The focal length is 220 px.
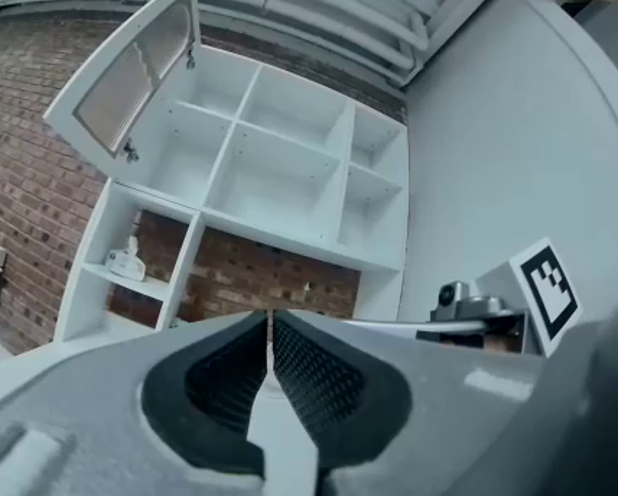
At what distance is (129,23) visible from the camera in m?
0.220

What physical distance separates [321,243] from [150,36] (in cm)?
77.9

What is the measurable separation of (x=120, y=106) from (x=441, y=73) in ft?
5.687

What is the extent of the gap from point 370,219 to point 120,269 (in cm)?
96.6

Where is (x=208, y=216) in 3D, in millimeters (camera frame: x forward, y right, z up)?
(591, -293, 87)

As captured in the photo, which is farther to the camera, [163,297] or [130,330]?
[130,330]

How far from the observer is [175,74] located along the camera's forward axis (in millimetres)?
514

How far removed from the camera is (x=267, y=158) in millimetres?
796

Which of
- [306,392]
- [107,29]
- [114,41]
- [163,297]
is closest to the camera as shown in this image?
[306,392]

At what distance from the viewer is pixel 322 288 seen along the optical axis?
3.280 ft

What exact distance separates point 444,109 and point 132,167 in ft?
5.249

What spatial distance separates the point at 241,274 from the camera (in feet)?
2.854

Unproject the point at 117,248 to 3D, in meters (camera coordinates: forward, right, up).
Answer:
(0.579, -0.640, -0.028)

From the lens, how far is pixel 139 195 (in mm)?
481

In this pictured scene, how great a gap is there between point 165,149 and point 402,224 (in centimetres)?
98.9

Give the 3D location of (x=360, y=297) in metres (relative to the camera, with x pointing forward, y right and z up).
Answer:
(0.963, 0.222, -0.215)

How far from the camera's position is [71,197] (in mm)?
594

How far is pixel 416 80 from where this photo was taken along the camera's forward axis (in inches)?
50.69

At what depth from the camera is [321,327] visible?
0.095 m

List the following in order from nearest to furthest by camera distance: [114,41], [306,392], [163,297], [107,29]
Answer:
[306,392]
[114,41]
[163,297]
[107,29]

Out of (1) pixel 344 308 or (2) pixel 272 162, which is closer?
(2) pixel 272 162

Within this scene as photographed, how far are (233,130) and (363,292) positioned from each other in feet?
2.676

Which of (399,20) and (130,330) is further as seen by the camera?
(399,20)
